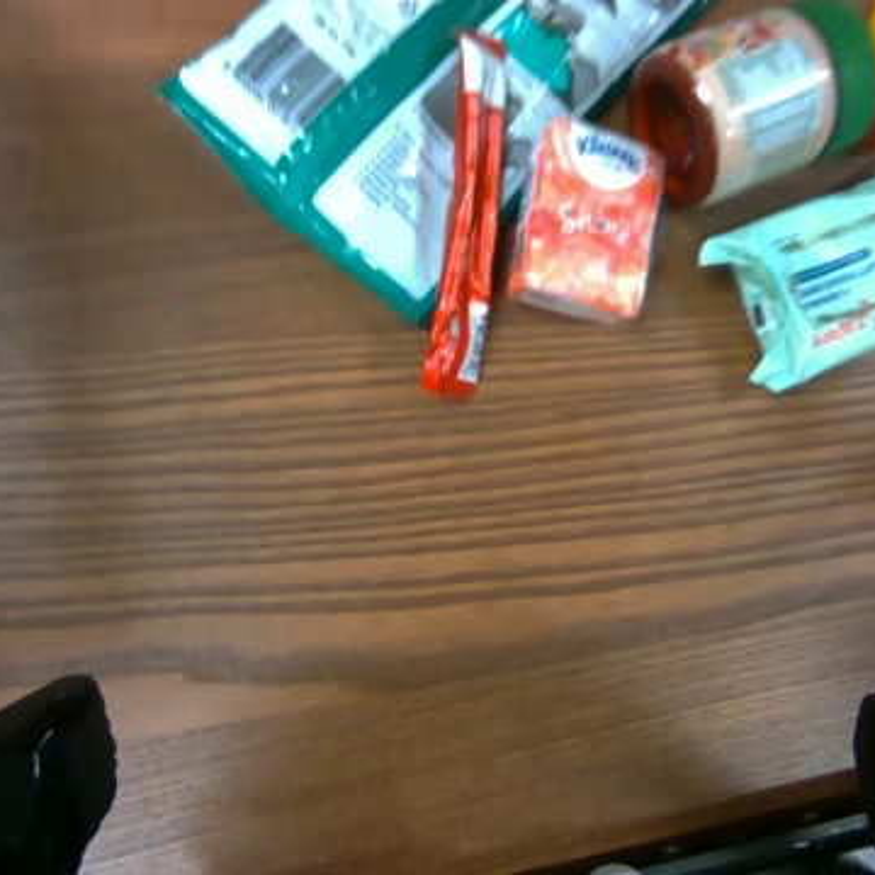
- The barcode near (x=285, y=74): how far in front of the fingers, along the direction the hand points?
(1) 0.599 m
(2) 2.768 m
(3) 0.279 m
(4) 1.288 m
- 3
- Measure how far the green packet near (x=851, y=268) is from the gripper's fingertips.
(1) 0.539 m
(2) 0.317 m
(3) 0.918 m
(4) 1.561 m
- 2
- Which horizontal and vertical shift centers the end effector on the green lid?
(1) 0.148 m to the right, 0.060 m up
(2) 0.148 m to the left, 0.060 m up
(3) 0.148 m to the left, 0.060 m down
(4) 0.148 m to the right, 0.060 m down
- 1
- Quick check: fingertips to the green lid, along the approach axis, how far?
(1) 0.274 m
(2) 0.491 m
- 1
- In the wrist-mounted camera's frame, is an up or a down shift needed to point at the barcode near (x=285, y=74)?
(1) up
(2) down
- 1
